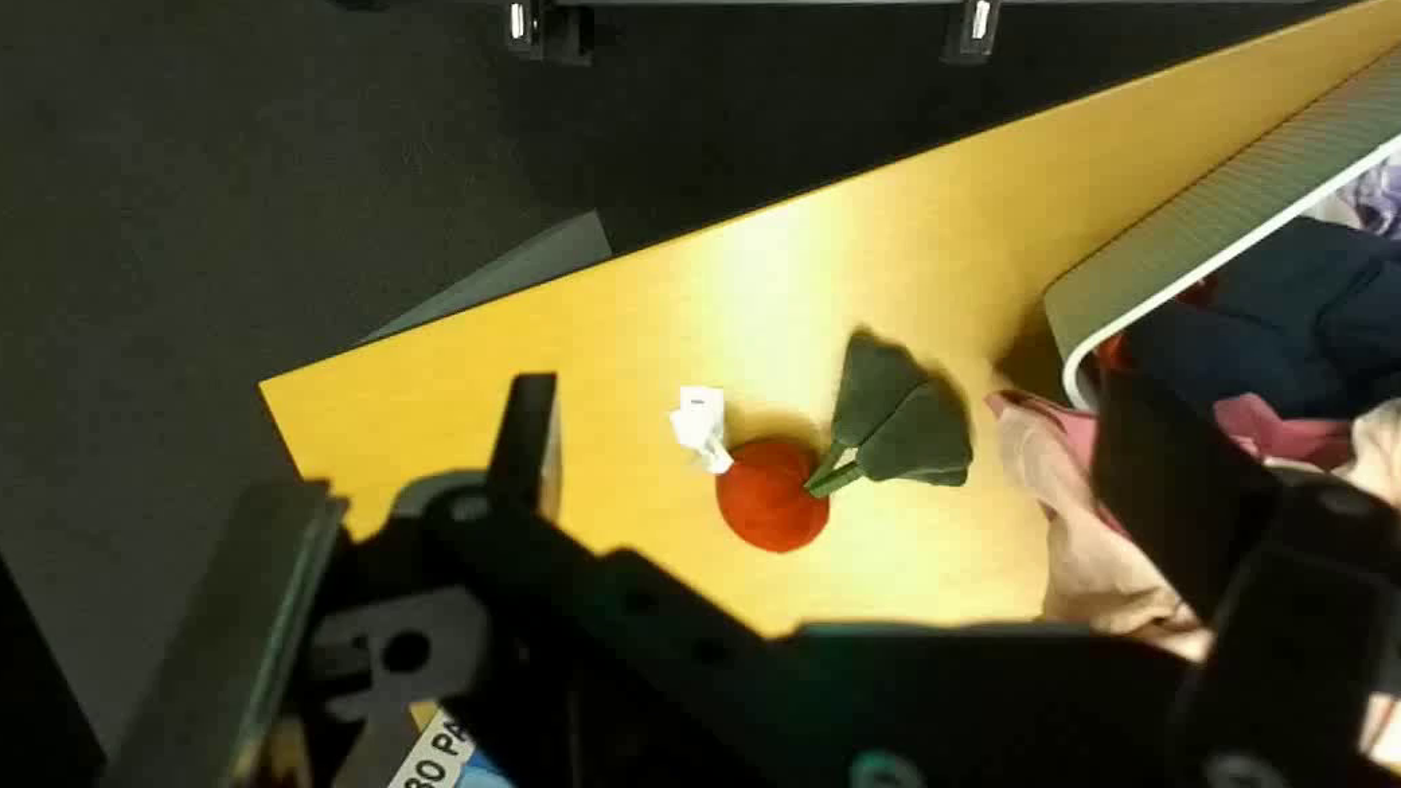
<question>How wide is the plush, for grasping purposes in centimetres?</question>
<answer>6.6 cm</answer>
<question>Could you estimate how far the plush is from the camera in centimetres?</question>
<answer>72.0 cm</answer>
